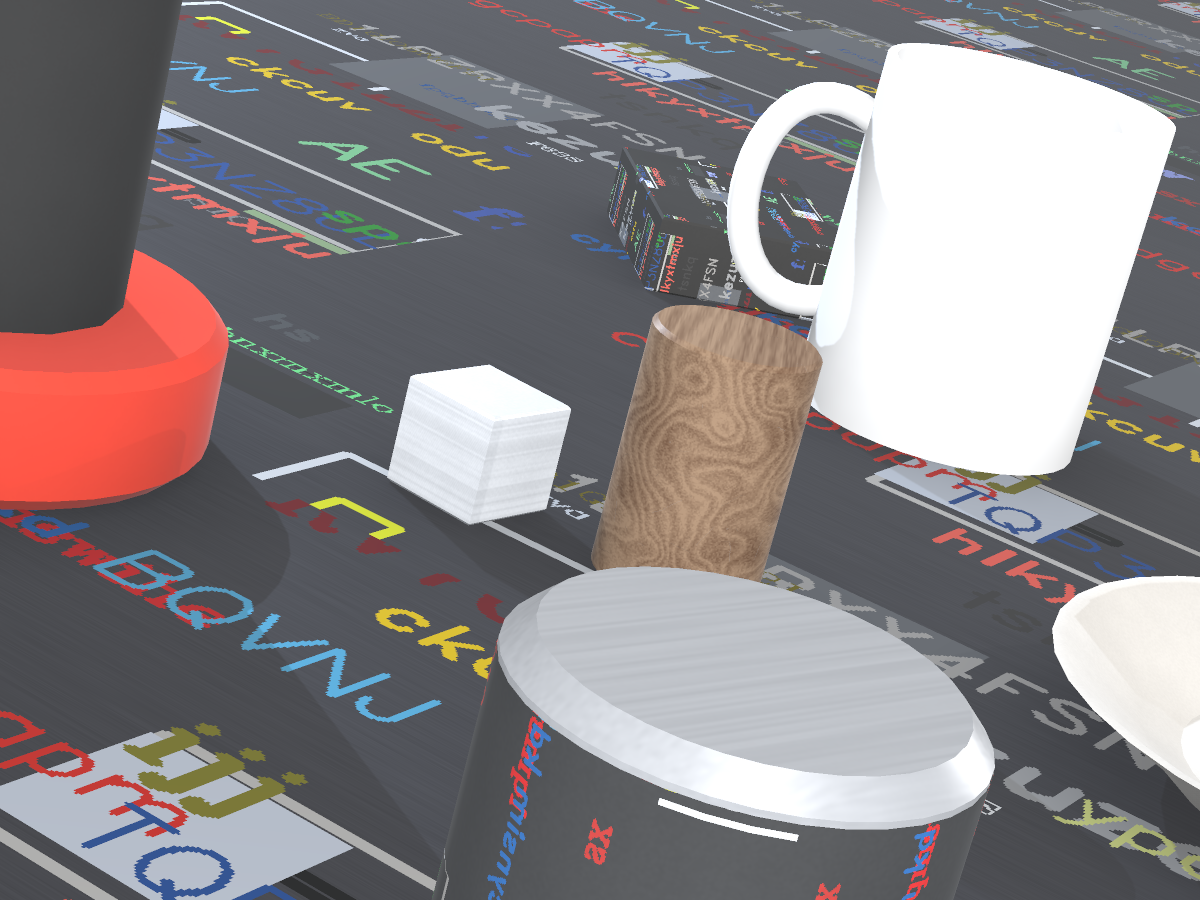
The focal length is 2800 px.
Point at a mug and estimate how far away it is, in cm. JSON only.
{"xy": [966, 251], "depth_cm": 83.5}
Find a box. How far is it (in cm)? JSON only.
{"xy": [692, 234], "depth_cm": 95.0}
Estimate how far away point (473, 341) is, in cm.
85.8
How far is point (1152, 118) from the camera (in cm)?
87.6
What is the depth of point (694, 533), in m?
0.687
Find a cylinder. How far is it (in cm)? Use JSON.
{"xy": [707, 444], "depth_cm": 67.9}
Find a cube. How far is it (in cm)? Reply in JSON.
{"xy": [478, 443], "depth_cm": 70.9}
